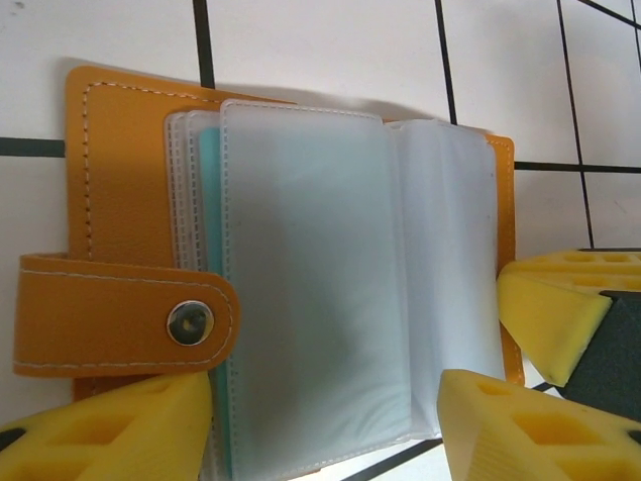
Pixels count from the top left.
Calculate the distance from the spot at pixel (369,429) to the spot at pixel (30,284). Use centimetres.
8.9
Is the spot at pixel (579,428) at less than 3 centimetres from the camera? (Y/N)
N
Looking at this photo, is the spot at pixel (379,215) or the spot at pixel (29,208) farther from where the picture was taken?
spot at pixel (379,215)
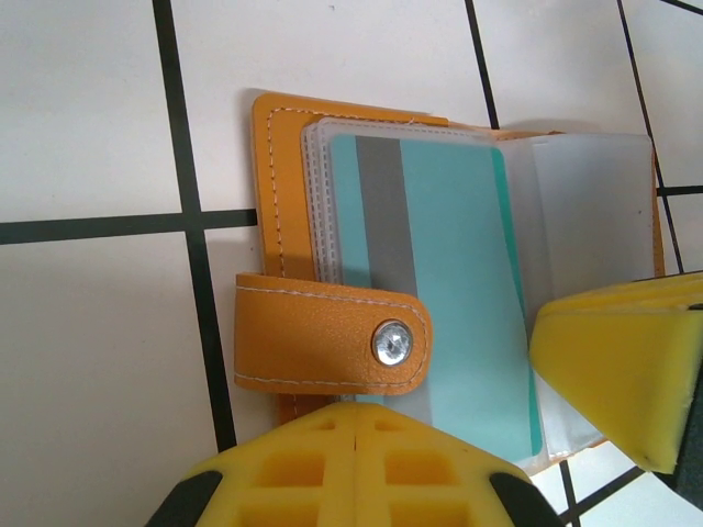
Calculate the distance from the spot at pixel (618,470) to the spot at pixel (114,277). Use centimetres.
16.7
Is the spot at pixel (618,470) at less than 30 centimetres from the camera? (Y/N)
Y
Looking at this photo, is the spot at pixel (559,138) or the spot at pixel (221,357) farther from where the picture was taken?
spot at pixel (559,138)
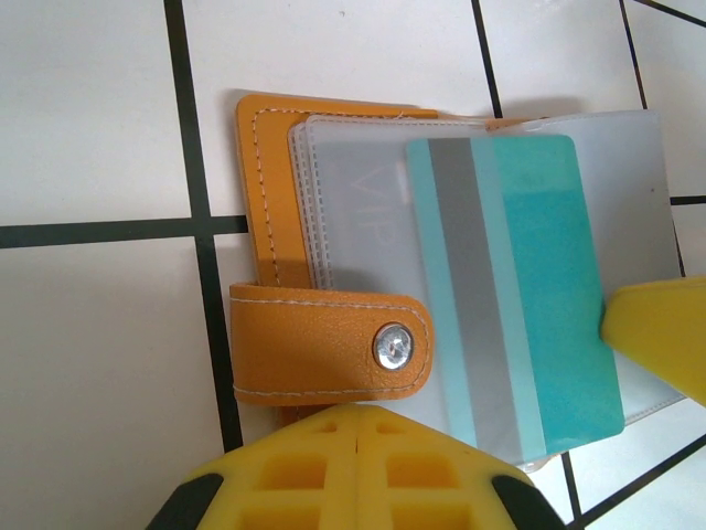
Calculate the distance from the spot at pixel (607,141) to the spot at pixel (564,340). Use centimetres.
6.9
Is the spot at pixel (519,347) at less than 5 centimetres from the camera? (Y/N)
N
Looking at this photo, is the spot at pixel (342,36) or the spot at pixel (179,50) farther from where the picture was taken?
spot at pixel (342,36)
